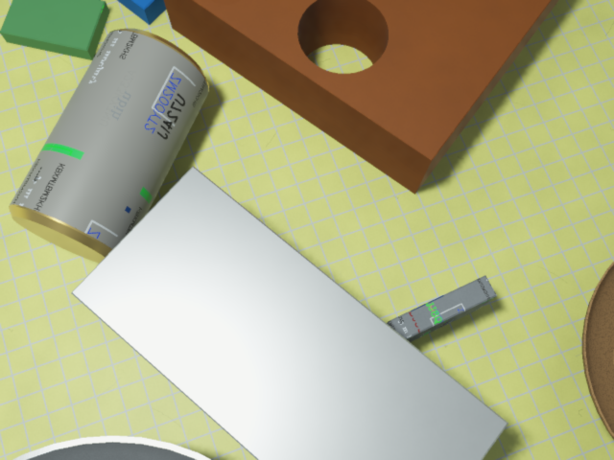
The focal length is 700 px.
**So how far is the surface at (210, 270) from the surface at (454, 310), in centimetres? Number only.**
13.0

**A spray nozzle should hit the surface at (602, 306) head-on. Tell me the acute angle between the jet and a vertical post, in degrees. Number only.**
48

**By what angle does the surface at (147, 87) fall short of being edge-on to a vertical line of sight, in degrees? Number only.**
67

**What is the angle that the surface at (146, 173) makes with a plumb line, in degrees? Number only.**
27

